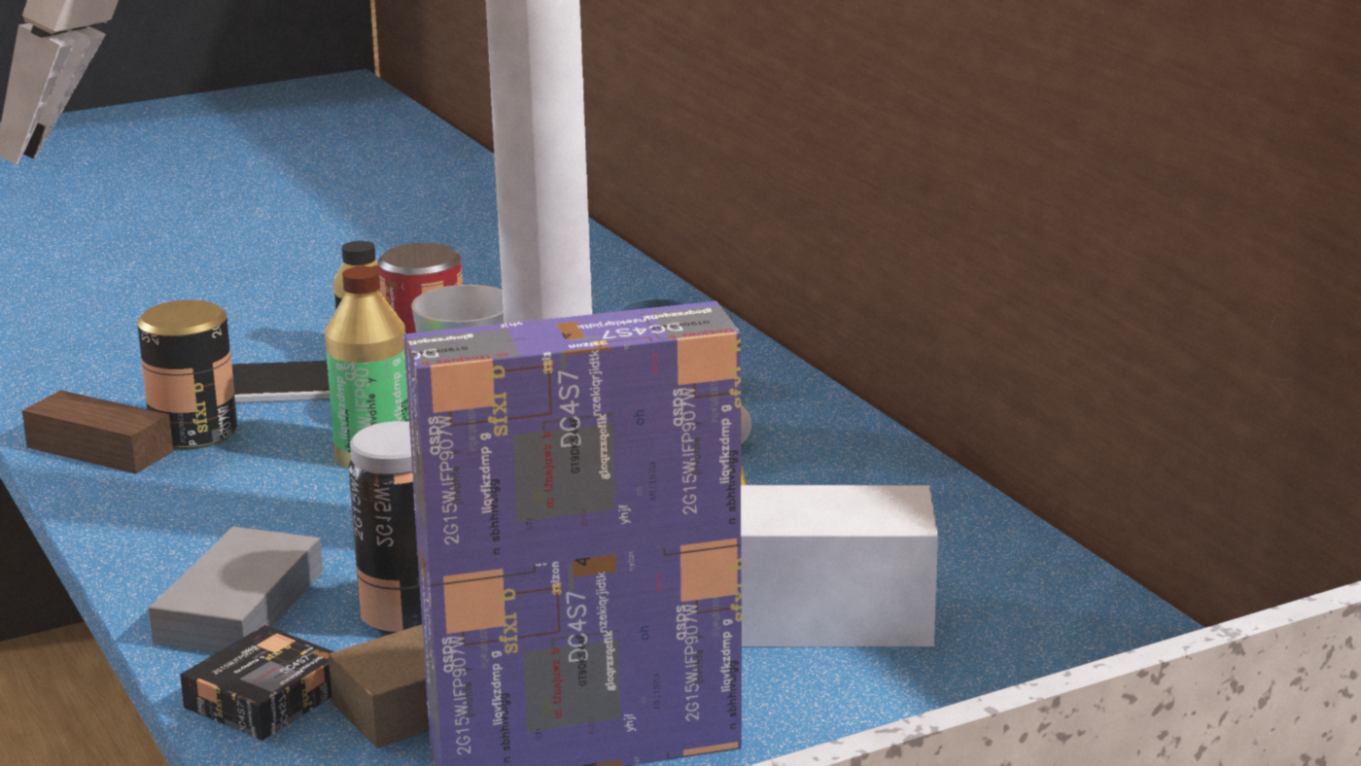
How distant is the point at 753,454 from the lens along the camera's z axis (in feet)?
6.30

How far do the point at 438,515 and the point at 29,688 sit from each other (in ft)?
5.74

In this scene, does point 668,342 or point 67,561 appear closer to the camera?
point 668,342

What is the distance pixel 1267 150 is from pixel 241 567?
30.81 inches

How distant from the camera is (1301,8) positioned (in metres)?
1.47

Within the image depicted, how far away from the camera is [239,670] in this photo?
5.093ft

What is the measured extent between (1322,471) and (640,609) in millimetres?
470

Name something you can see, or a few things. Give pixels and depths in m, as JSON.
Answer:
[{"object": "box", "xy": [579, 537], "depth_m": 1.415}, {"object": "can", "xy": [189, 370], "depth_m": 1.913}]

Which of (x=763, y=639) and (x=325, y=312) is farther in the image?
(x=325, y=312)

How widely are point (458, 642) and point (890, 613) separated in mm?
343

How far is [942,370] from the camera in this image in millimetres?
1941

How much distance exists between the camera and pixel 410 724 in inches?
59.84

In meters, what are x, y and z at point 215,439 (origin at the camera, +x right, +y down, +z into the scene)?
(-0.393, 0.048, 1.946)

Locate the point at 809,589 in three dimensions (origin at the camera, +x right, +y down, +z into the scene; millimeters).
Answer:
(90, 144, 1607)

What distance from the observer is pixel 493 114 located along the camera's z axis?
162.1 cm

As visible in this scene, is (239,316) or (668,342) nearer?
(668,342)

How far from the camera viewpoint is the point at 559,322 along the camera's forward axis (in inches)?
55.41

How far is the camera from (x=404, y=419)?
190.4cm
